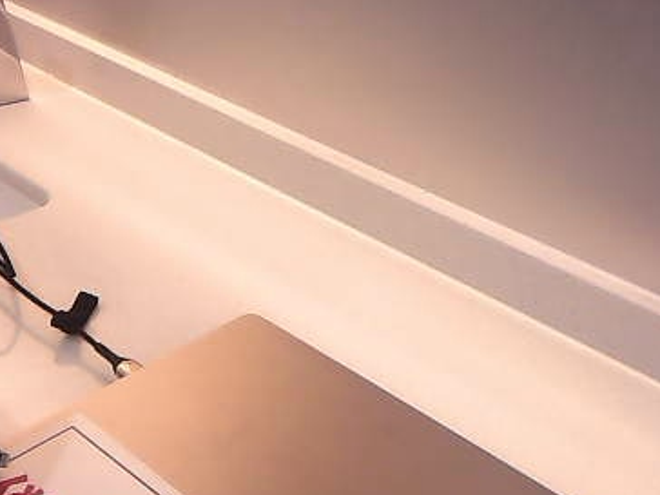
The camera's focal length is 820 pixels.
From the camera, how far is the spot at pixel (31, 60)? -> 0.899 m
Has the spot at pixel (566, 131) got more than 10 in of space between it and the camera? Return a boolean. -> true
